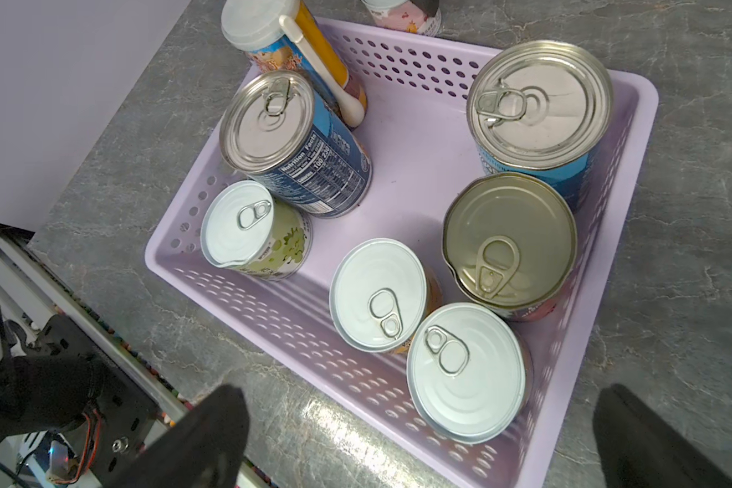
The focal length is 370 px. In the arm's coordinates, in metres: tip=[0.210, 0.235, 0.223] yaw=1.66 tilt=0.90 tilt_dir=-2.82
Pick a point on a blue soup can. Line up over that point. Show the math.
Blue soup can: pixel (286, 140)
Where the gripper would land: (485, 388)
Offset right in the picture ≈ -0.129 m
Offset up in the picture ≈ 0.153 m
Picture right, in the arm's axes = (cos(yaw), sin(yaw)) = (cos(1.66), sin(1.66)) = (-0.089, 0.996)
Picture up, in the arm's axes = (-sin(yaw), cos(yaw)) = (-0.996, -0.089)
Move = offset right × picture right + offset up × picture up = -0.129 × (-0.089, 0.996) + 0.153 × (-0.996, -0.089) = (-0.141, -0.142) m
Target = tip + move = (0.210, 0.235) + (-0.141, -0.142) = (0.069, 0.093) m
Length of the move = √((-0.141)² + (-0.142)²) = 0.200 m
Already lined up (within 0.02 m)? 0.200 ≥ 0.02, so no
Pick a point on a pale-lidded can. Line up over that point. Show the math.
Pale-lidded can: pixel (541, 91)
Where the gripper would land: (485, 388)
Offset right in the picture ≈ 0.051 m
Offset up in the picture ≈ 0.154 m
Picture right, in the arm's axes = (cos(yaw), sin(yaw)) = (cos(1.66), sin(1.66)) = (-0.089, 0.996)
Picture up, in the arm's axes = (-sin(yaw), cos(yaw)) = (-0.996, -0.089)
Move = offset right × picture right + offset up × picture up = 0.051 × (-0.089, 0.996) + 0.154 × (-0.996, -0.089) = (-0.158, 0.037) m
Target = tip + move = (0.210, 0.235) + (-0.158, 0.037) = (0.052, 0.272) m
Length of the move = √((-0.158)² + 0.037²) = 0.162 m
Already lined up (within 0.02 m)? 0.162 ≥ 0.02, so no
